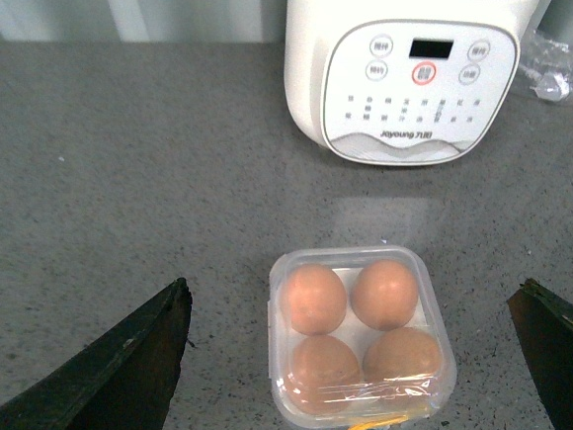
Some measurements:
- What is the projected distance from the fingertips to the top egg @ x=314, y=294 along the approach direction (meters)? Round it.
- ~0.10 meters
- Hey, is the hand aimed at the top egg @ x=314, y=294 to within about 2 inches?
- no
